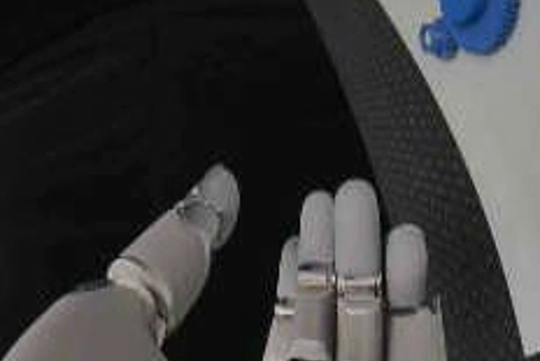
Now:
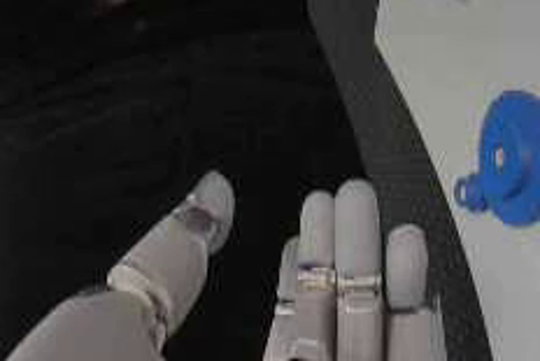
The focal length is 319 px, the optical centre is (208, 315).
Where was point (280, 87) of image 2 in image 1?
[251, 23]
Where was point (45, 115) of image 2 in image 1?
[16, 91]
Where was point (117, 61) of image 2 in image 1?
[84, 24]
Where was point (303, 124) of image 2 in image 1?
[278, 56]
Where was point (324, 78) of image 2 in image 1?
[296, 8]
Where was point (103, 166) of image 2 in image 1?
[78, 129]
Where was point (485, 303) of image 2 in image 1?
[469, 155]
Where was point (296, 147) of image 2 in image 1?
[272, 79]
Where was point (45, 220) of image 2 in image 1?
[24, 193]
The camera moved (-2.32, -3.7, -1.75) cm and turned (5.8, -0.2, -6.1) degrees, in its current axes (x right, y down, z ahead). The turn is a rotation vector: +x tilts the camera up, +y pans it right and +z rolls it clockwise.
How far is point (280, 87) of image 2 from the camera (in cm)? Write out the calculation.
Same point in image 1: (251, 23)
Lens distortion: too large to triangulate
Depth: about 96.5 cm
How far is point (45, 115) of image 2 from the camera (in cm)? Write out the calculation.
Same point in image 1: (16, 91)
Lens distortion: too large to triangulate
Depth: about 116.9 cm
